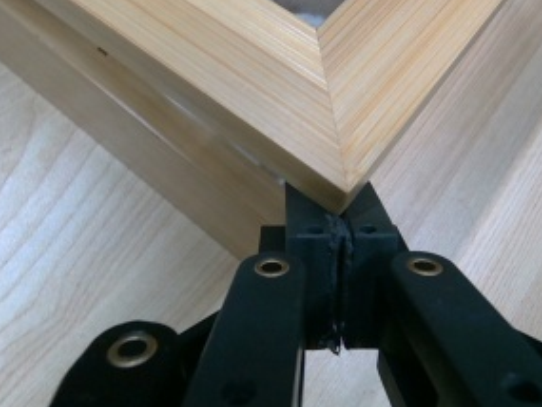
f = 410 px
Question: Who's farther from the camera here, point column 44, row 145 or point column 255, row 27?
1) point column 255, row 27 2) point column 44, row 145
Answer: 2

Question: depth of point column 80, row 149
1) 90 mm 2) 382 mm 3) 185 mm
Answer: 3

Question: Taking point column 111, row 280 as the closer one, how much farther is point column 482, row 153?
1) 23 mm 2) 8 mm 3) 13 mm 4) 41 mm
Answer: 4

